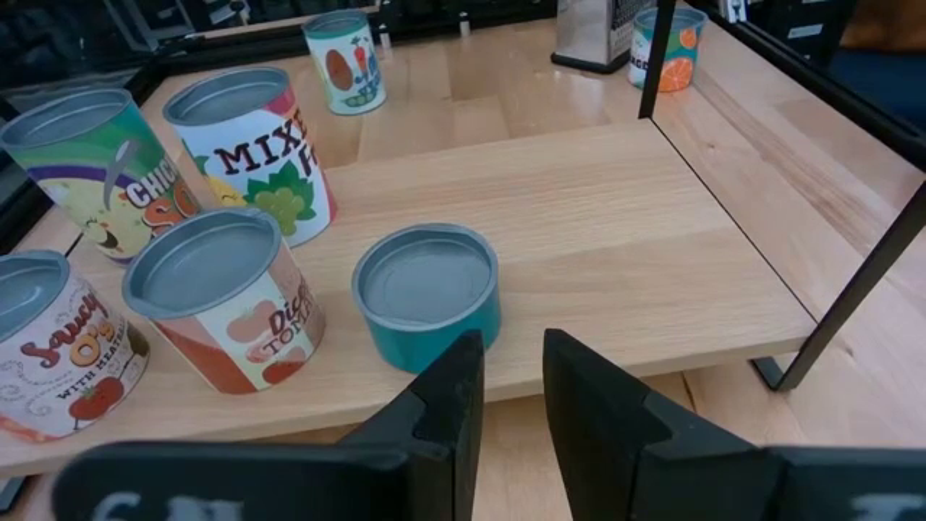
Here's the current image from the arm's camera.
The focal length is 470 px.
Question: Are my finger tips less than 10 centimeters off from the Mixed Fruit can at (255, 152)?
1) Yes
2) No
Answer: 2

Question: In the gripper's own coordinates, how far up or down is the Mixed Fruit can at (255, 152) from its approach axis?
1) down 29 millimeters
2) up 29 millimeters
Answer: 2

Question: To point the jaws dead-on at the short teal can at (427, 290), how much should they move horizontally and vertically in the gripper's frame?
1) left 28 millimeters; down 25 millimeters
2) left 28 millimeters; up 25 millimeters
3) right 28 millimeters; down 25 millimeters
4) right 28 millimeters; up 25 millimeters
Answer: 1

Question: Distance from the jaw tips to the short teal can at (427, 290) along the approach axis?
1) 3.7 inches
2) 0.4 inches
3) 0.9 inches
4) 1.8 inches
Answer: 1

